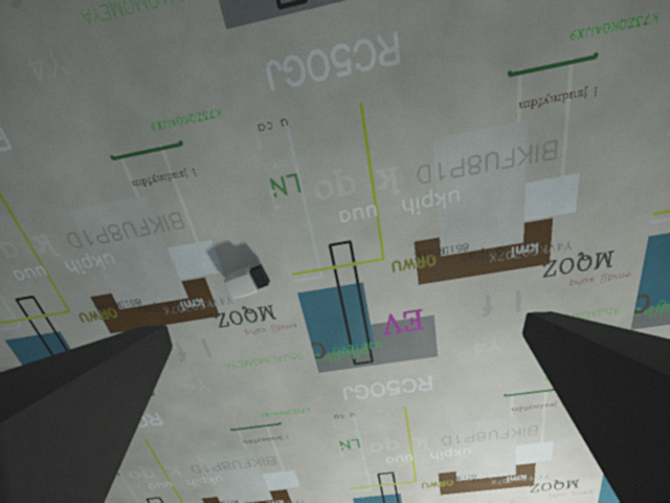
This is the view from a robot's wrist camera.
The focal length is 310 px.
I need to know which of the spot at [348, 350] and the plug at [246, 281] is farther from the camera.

spot at [348, 350]

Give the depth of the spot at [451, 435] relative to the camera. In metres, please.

0.266

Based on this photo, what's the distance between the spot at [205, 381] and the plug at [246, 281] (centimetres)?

10.7

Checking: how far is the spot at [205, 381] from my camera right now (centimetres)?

24.8

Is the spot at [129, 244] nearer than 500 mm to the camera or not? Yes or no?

Yes.

